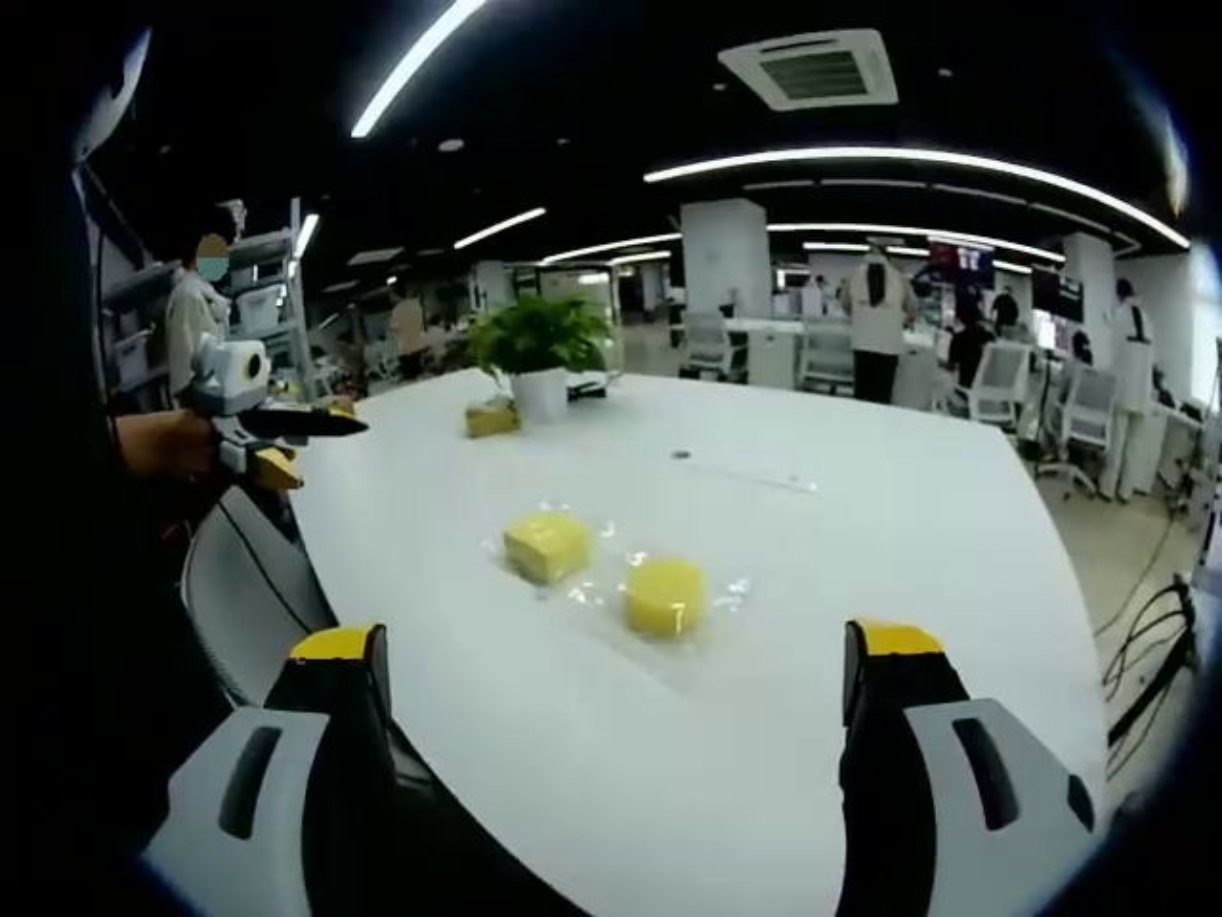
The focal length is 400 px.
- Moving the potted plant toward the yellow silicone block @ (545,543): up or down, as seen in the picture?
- down
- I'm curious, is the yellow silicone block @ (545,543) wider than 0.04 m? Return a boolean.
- true
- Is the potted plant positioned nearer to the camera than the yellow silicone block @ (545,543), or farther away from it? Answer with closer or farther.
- farther
